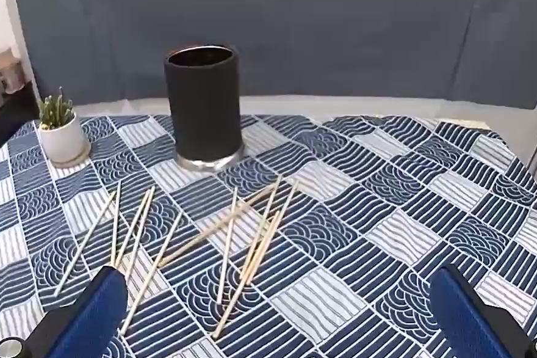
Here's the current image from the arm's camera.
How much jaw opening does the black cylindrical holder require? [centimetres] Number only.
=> 10.0
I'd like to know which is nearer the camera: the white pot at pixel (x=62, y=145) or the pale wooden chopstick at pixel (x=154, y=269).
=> pale wooden chopstick
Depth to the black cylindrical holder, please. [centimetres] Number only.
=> 48.4
